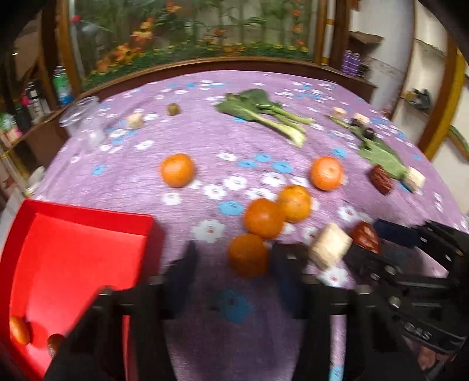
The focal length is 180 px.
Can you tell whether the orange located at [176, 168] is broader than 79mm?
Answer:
no
